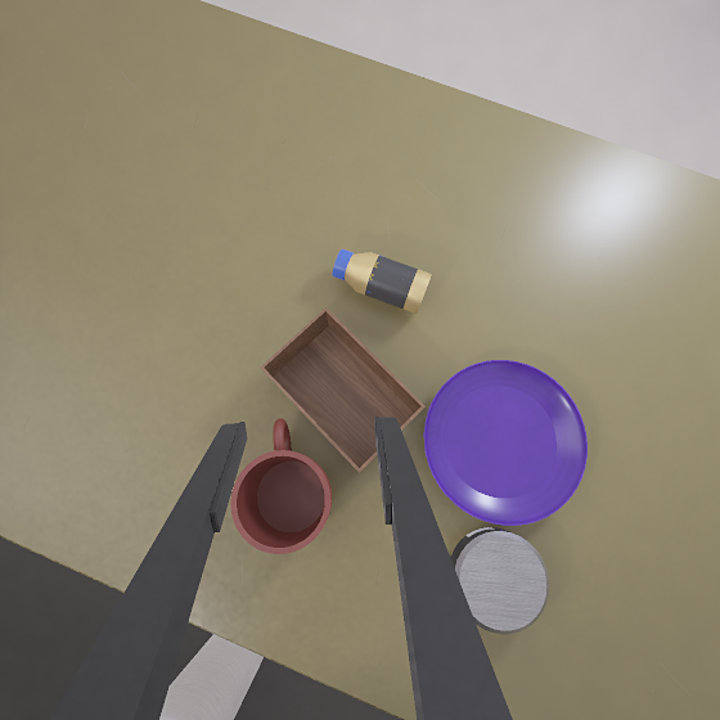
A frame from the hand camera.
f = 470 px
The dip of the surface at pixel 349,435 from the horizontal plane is 0 degrees.
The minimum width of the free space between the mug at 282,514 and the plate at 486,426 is 0.095 meters.
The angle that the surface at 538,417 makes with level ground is 0 degrees.
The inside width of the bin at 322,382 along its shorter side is 0.079 meters.
